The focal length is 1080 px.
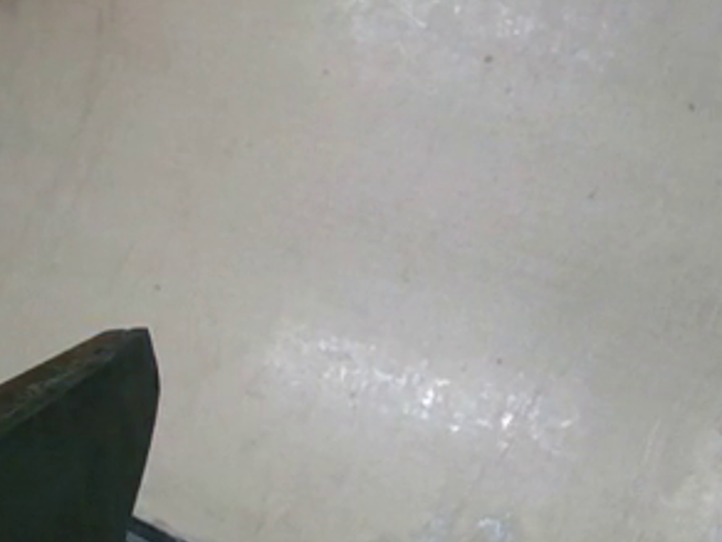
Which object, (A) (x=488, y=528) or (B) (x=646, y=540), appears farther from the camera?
(A) (x=488, y=528)

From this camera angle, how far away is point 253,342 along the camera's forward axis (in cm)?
40.1

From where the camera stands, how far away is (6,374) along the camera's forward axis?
460mm

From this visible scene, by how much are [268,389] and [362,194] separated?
8.1 centimetres

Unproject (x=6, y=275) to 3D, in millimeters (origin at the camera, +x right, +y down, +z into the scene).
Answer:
(-142, 1, 455)

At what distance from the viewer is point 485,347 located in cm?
35.8

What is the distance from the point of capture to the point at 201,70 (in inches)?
15.72

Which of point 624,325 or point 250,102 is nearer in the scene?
point 624,325

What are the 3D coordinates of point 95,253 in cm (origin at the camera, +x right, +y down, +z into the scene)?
(-10.2, -0.8, 43.2)

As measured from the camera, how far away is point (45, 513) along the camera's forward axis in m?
0.116

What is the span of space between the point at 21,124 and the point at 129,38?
64 mm

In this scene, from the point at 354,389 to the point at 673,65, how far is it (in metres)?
0.156

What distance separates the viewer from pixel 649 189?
0.326 m

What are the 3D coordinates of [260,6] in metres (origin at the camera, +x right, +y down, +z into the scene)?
(-0.035, -0.095, 0.385)

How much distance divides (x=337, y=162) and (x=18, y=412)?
0.893 feet

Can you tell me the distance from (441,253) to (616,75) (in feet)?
0.275

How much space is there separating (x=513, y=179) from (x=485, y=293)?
0.039 m

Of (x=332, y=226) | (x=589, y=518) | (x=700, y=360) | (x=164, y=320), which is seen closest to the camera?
(x=700, y=360)

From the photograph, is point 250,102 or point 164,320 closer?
point 250,102

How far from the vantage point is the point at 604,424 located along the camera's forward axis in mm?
342

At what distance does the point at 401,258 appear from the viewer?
1.212 feet

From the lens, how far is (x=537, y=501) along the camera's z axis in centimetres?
35.5

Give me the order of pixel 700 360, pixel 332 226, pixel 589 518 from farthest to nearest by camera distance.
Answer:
pixel 332 226 → pixel 589 518 → pixel 700 360
